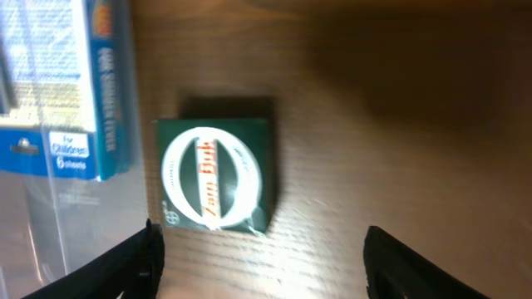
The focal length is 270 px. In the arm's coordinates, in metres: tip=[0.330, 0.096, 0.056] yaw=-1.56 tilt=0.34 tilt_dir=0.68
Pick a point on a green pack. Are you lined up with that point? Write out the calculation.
Green pack: pixel (214, 150)
Spot straight below the gripper: (288, 187)
Error right in the image ~ -0.036 m
Error up in the image ~ 0.025 m
Image right, in the arm's axes = (cos(yaw), sin(yaw)) = (cos(-1.56), sin(-1.56)) = (0.011, -1.000)
Image up, in the arm's axes = (-sin(yaw), cos(yaw)) = (1.000, 0.011)
Move = error right * image right + error up * image up = -0.036 * (0.011, -1.000) + 0.025 * (1.000, 0.011) = (0.025, 0.036) m
Goal = tip + move = (0.330, 0.096) + (0.025, 0.036) = (0.355, 0.132) m
Length of the move = sqrt(0.025**2 + 0.036**2) = 0.044 m
Lined up (within 0.02 m)? 0.044 >= 0.02, so no
